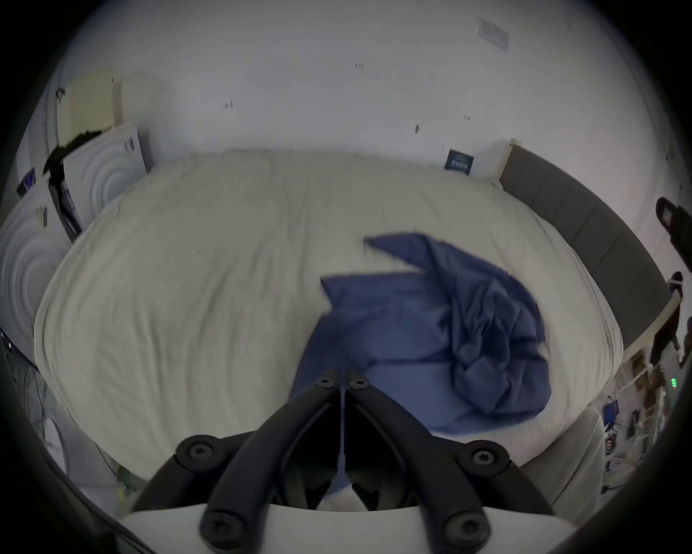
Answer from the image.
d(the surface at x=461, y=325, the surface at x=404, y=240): 7.1 in
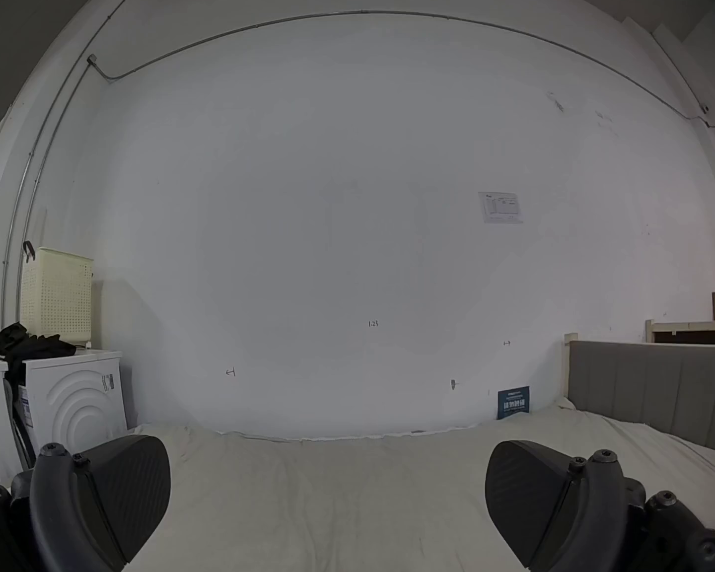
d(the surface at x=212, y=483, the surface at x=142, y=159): 69.7 in
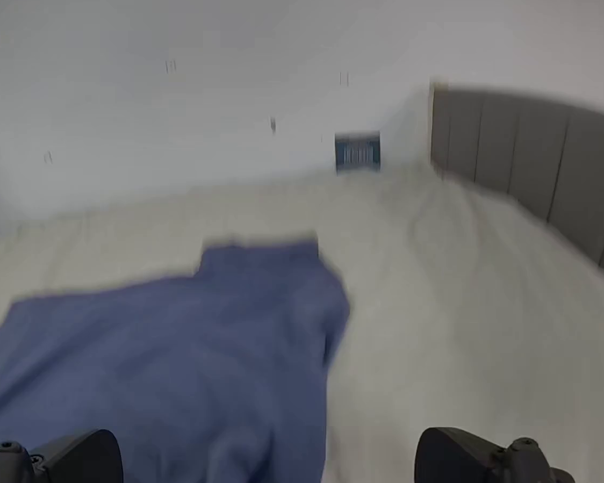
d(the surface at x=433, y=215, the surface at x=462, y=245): 5.7 in
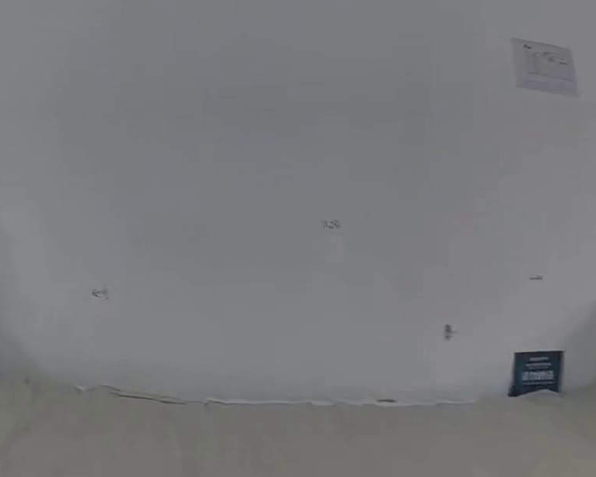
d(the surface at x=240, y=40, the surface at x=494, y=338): 43.4 in
